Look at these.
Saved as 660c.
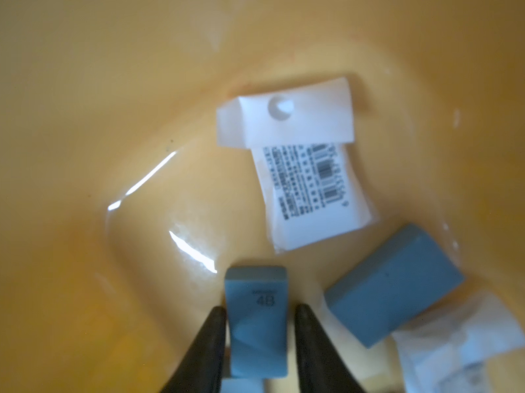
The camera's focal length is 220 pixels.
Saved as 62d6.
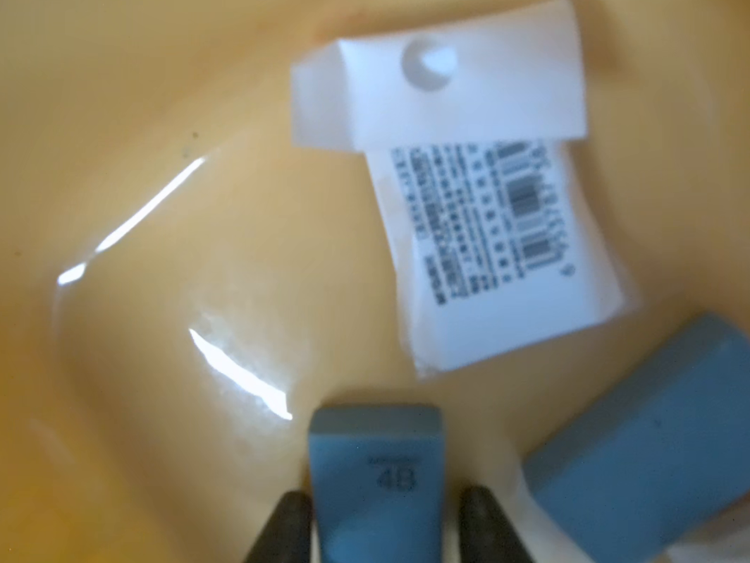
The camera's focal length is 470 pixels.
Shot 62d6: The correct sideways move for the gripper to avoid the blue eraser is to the left.
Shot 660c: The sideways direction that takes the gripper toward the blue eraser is right.
